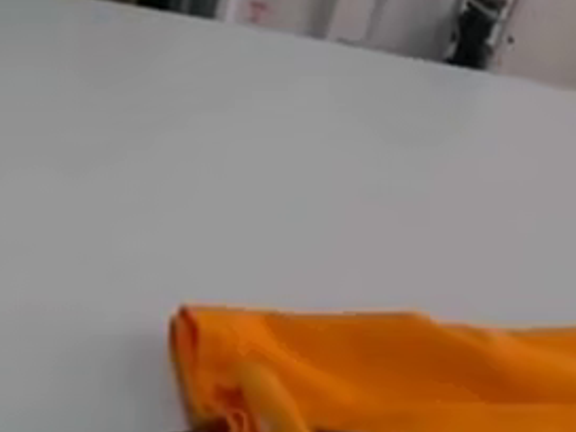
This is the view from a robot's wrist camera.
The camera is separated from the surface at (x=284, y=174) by 0.369 m.
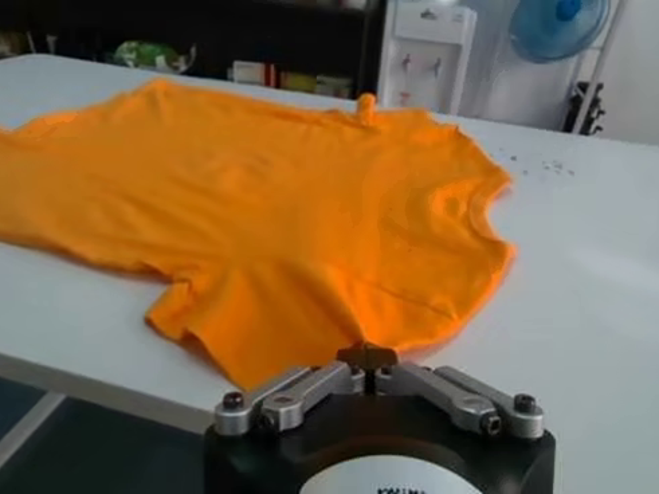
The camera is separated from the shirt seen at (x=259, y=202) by 0.409 m.
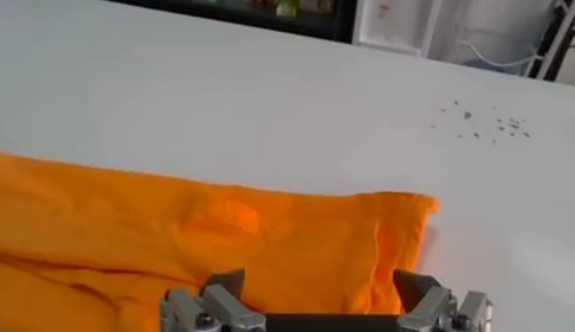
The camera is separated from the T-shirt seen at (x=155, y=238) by 0.298 m.
